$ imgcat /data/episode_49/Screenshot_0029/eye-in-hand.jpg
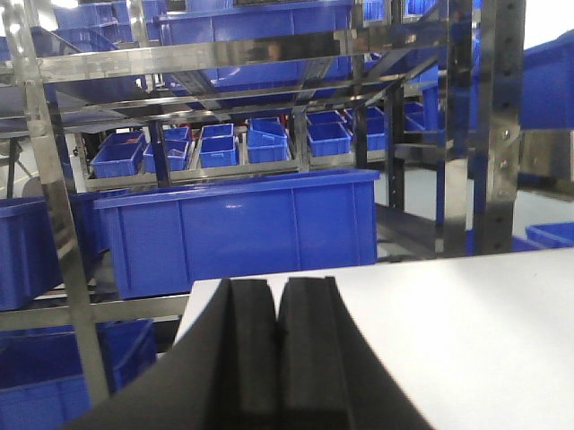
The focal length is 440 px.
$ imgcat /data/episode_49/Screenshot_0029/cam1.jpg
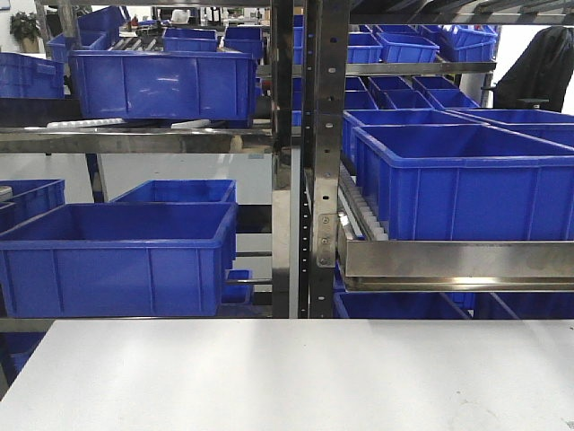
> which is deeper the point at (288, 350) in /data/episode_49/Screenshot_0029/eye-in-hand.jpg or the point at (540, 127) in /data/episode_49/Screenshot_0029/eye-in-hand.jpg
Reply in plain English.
The more distant is the point at (540, 127) in /data/episode_49/Screenshot_0029/eye-in-hand.jpg.
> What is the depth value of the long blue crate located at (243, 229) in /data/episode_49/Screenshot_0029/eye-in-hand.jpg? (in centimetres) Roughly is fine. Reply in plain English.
Its depth is about 73 centimetres.
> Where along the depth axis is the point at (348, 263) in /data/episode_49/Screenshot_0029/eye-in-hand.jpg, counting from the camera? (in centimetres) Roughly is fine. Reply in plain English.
74 centimetres, roughly.
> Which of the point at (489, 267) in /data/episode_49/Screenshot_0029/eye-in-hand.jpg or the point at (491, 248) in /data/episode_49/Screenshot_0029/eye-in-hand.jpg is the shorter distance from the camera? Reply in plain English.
That would be the point at (489, 267) in /data/episode_49/Screenshot_0029/eye-in-hand.jpg.
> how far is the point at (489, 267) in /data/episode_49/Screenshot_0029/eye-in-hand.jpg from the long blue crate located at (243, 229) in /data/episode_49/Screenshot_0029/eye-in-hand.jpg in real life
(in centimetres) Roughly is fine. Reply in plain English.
Around 37 centimetres, point to point.
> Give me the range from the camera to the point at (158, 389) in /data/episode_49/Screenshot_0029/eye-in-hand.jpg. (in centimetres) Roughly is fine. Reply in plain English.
The point at (158, 389) in /data/episode_49/Screenshot_0029/eye-in-hand.jpg sits about 7 centimetres away.
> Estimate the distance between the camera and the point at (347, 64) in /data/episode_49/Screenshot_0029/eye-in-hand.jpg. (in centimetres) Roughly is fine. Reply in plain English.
Around 108 centimetres.
